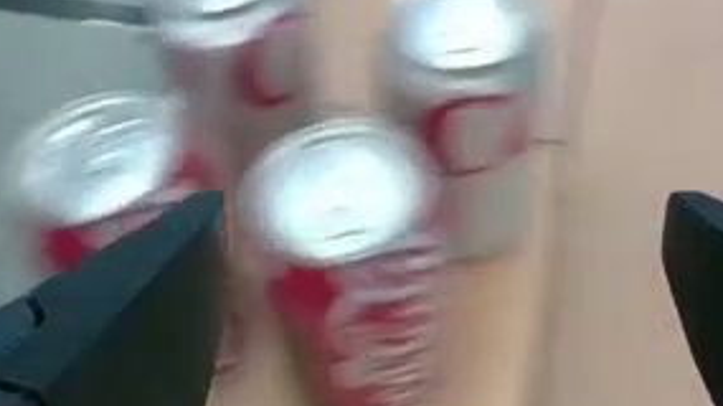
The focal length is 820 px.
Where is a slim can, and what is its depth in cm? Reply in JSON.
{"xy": [107, 163], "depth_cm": 27.2}
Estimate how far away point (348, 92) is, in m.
0.528
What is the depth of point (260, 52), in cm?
33.7
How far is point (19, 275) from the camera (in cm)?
132.8
